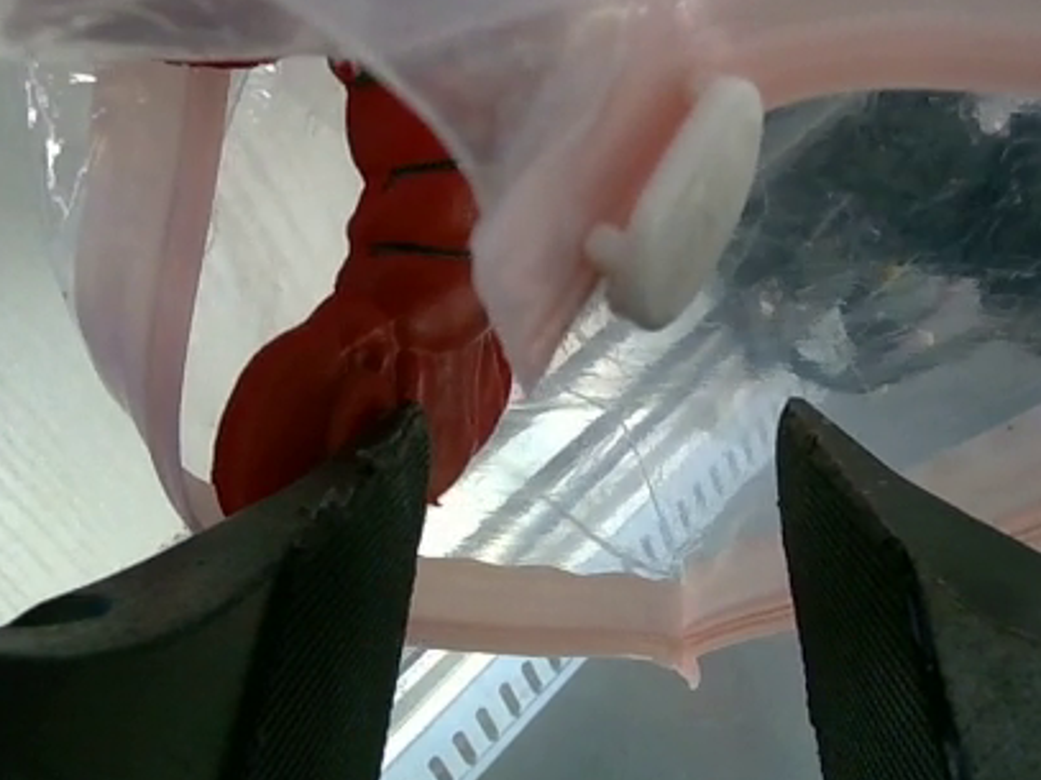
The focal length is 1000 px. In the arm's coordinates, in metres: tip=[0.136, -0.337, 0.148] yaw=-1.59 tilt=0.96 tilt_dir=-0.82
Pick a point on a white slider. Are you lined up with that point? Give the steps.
White slider: pixel (656, 264)
Spot straight below the gripper: (192, 253)
Error right in the picture ≈ -0.013 m (as if seen from straight overhead; perspective puts the point's pixel right of the landing spot)
Error up in the picture ≈ 0.029 m
Picture right, in the arm's axes = (cos(yaw), sin(yaw)) = (cos(-1.59), sin(-1.59)) = (-0.019, -1.000)
Picture up, in the arm's axes = (-sin(yaw), cos(yaw)) = (1.000, -0.019)
Move = error right · picture right + error up · picture up = -0.013 · (-0.019, -1.000) + 0.029 · (1.000, -0.019) = (0.029, 0.012) m
Target = tip + move = (0.136, -0.337) + (0.029, 0.012) = (0.165, -0.325) m
Length of the move = √(0.029² + 0.012²) = 0.031 m
Lined up (within 0.02 m)? 0.031 ≥ 0.02, so no
